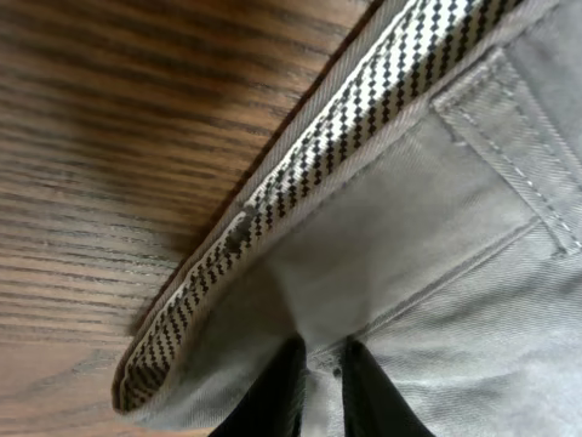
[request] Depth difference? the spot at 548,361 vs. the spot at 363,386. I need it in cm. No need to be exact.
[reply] 4
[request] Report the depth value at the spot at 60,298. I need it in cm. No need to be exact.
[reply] 8
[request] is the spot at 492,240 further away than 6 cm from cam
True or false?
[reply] True.
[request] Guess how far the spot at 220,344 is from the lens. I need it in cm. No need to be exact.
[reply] 9
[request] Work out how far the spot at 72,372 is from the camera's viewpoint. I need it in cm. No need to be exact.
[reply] 10
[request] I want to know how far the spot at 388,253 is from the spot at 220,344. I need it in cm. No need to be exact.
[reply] 4
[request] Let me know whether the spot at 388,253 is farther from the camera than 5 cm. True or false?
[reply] True.
